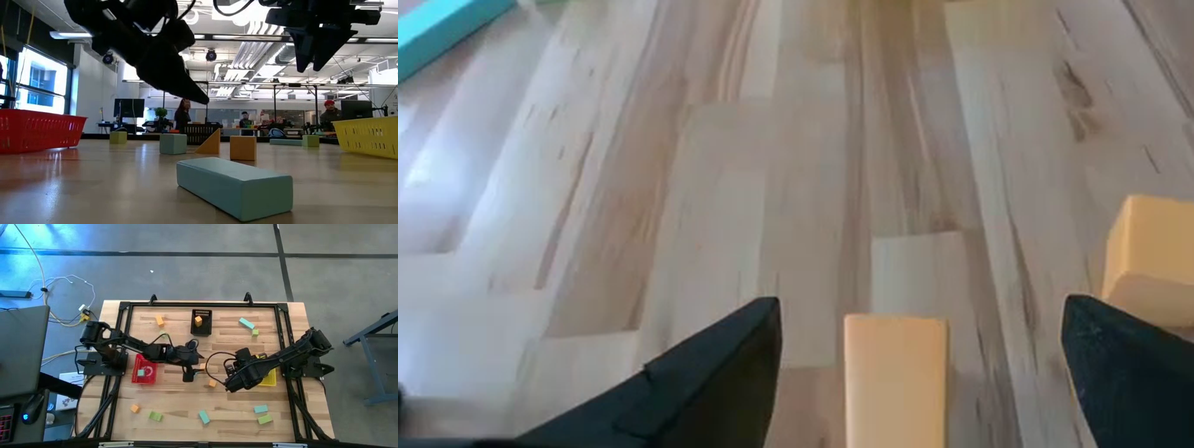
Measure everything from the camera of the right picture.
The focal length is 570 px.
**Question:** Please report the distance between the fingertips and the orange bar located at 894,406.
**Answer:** It measures 5.4 centimeters.

